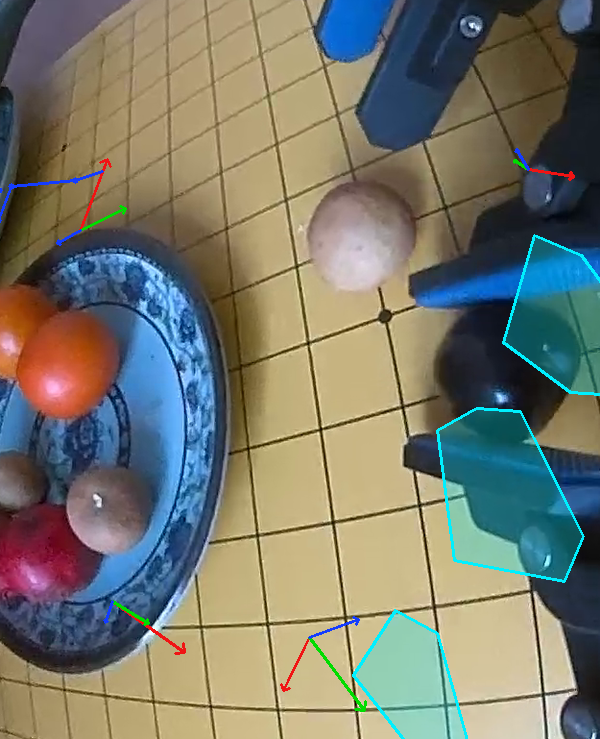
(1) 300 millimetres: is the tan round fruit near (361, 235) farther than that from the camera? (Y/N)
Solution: N
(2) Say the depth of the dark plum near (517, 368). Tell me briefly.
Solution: 101 millimetres from the camera.
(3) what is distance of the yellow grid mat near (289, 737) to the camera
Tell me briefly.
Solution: Roughly 130 millimetres from the viewpoint.
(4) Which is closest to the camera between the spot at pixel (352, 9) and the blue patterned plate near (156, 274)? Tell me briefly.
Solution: That would be the spot at pixel (352, 9).
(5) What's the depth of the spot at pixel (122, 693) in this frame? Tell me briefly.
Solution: Its depth is about 160 millimetres.
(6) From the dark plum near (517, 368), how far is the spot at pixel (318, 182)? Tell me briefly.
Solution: Best guess: 93 millimetres.
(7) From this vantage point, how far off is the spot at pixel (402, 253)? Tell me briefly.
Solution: Approximately 134 millimetres.
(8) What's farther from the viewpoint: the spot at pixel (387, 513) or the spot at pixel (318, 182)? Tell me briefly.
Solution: Farther: the spot at pixel (318, 182)
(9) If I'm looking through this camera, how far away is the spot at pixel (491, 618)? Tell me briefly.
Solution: Close to 115 millimetres.
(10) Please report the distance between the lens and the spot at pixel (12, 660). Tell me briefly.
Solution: I'd estimate 190 millimetres.
